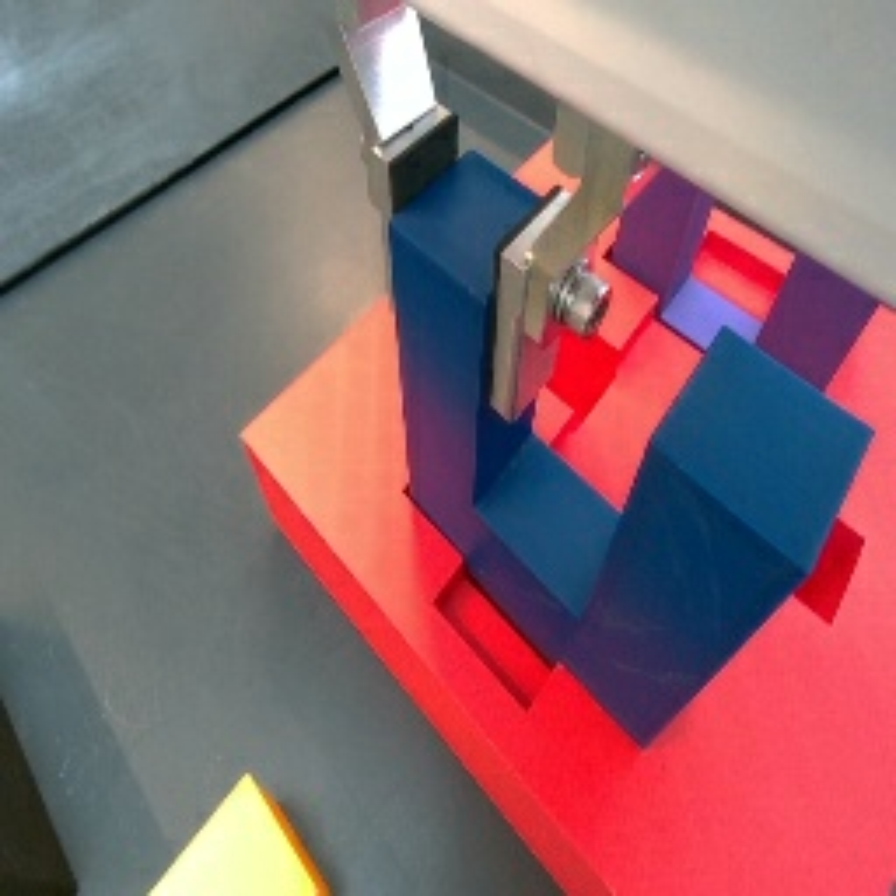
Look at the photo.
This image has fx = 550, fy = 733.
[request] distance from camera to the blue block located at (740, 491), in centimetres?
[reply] 9.8
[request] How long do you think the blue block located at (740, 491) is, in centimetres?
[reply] 9.2
